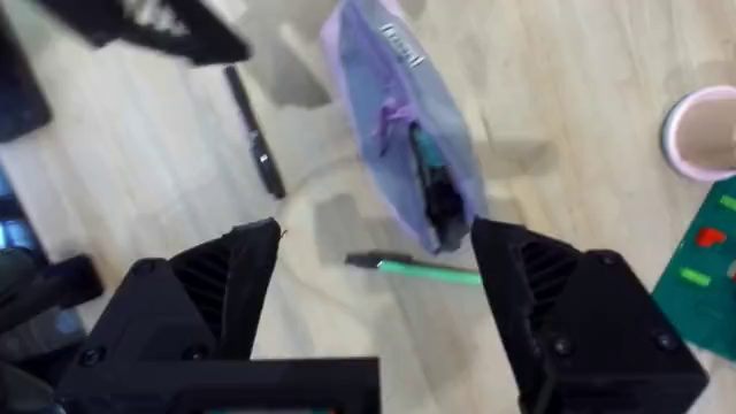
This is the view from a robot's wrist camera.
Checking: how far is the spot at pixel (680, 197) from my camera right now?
386 mm
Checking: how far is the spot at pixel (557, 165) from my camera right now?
387 mm
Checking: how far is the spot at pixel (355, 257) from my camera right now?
407 mm
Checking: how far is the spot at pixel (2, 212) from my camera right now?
422 mm
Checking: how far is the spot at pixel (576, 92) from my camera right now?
376 mm
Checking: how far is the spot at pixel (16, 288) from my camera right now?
354 mm
